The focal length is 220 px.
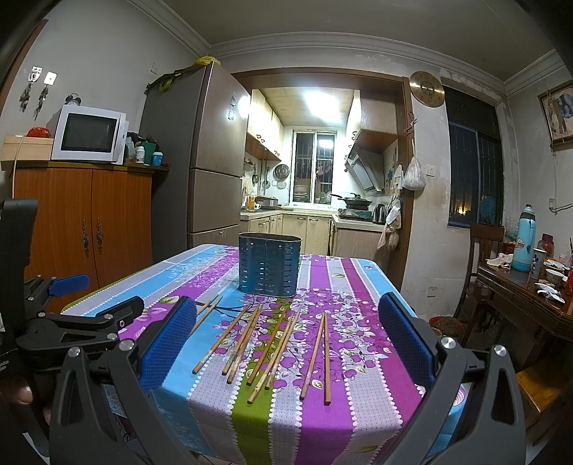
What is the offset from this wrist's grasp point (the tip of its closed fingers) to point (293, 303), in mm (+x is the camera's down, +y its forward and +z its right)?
(116, 359, 11)

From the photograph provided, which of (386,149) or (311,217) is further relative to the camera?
(311,217)

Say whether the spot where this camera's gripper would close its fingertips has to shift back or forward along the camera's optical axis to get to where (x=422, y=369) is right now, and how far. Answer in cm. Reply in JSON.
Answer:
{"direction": "back", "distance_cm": 6.8}

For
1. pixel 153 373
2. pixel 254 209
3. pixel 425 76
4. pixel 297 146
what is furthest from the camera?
pixel 297 146

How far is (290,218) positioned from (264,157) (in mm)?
1114

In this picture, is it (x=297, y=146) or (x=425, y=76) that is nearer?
(x=425, y=76)

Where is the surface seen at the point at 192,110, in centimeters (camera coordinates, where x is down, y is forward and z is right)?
(-72.1, 102.2, -54.4)

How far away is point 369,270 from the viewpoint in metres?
0.759

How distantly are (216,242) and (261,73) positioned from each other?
59.04 inches

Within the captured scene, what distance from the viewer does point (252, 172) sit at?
3.382m

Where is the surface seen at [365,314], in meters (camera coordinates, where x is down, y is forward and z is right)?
(0.173, 0.443, 0.171)

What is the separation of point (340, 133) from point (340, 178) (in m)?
0.837

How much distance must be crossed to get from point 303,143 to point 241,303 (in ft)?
12.414

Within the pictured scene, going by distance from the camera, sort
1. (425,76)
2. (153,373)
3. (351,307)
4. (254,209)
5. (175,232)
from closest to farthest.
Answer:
(153,373) < (351,307) < (175,232) < (425,76) < (254,209)

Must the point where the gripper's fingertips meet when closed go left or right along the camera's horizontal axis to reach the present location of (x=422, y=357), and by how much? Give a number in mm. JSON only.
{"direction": "right", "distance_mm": 51}

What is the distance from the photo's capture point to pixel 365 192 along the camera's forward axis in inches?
123.11

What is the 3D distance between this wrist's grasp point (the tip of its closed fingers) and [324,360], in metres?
0.232

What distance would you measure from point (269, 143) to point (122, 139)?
2.343m

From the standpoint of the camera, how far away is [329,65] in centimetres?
142.8

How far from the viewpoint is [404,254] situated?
5.112 ft

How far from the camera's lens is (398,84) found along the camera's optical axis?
1.381 m

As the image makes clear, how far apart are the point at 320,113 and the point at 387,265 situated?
2.428 m

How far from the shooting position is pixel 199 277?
0.594 metres

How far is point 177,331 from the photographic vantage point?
8.9 centimetres

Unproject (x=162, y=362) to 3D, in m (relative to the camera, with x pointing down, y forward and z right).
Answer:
(0.053, 0.070, -0.053)

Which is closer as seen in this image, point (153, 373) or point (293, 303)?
point (153, 373)

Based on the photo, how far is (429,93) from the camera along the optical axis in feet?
4.209
